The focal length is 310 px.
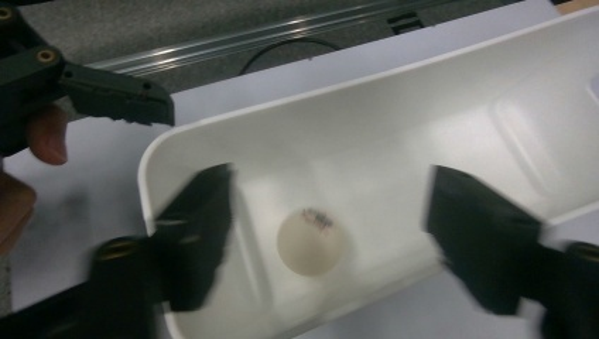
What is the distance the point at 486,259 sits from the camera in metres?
0.069

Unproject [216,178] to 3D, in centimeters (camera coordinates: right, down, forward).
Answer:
(-2.4, 0.3, 9.1)

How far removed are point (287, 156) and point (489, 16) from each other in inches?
9.88

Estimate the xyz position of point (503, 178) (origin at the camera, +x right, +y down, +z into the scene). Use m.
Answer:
(0.158, 0.007, 0.235)

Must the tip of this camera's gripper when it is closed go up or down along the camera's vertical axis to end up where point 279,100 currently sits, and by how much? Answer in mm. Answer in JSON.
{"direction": "up", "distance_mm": 39}

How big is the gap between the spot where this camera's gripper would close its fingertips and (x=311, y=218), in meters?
0.114

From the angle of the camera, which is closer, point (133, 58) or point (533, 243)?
point (533, 243)

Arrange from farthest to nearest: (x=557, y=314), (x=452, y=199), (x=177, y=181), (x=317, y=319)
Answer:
1. (x=177, y=181)
2. (x=317, y=319)
3. (x=452, y=199)
4. (x=557, y=314)

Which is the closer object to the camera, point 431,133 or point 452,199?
point 452,199

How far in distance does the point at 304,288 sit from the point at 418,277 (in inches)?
4.09

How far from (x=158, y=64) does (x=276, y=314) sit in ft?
3.532

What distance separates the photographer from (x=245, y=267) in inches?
8.02

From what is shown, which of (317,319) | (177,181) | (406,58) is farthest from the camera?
(406,58)

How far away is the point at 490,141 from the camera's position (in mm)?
245

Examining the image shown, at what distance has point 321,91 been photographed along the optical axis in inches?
5.86

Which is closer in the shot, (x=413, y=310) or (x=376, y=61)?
(x=413, y=310)

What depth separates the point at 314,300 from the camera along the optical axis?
204 millimetres

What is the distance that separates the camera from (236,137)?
6.39 inches

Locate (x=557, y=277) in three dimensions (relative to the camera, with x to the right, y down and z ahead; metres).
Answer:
(0.048, 0.020, 0.057)

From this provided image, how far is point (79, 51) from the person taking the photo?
1.065 m

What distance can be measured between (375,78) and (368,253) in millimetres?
121

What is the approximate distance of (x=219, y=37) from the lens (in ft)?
3.586

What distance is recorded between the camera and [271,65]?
42.34 inches

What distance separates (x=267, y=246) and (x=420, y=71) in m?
0.146

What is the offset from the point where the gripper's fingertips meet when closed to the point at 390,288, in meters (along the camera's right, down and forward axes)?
(0.027, 0.040, 0.006)

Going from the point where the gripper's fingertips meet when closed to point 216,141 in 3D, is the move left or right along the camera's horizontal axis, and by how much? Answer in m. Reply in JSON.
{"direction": "left", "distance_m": 0.051}

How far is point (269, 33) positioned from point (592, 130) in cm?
104.7
